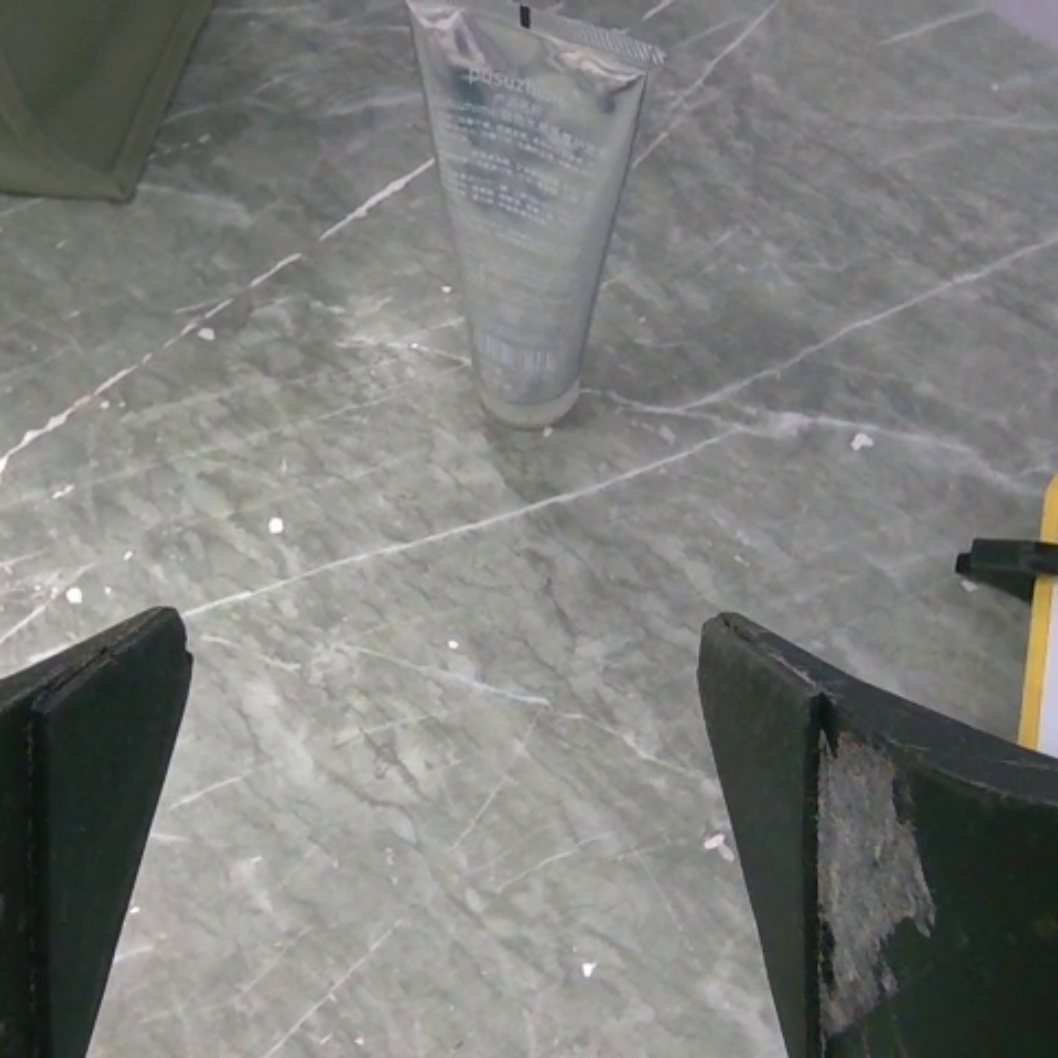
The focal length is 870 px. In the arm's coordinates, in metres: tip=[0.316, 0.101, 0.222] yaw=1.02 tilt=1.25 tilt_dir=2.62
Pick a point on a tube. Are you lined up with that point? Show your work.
Tube: at (527, 212)
Spot straight below the gripper: (503, 758)
Offset right in the image ≈ 0.014 m
Offset up in the image ≈ 0.157 m
Image right, in the arm's axes = (cos(yaw), sin(yaw)) = (cos(1.02), sin(1.02)) = (0.523, 0.852)
Image up, in the arm's axes = (-sin(yaw), cos(yaw)) = (-0.852, 0.523)
Move = offset right × image right + offset up × image up = 0.014 × (0.523, 0.852) + 0.157 × (-0.852, 0.523) = (-0.126, 0.094) m
Target = tip + move = (0.316, 0.101) + (-0.126, 0.094) = (0.190, 0.195) m
Distance to move = √((-0.126)² + 0.094²) = 0.157 m
Lined up (within 0.02 m)? 0.157 ≥ 0.02, so no
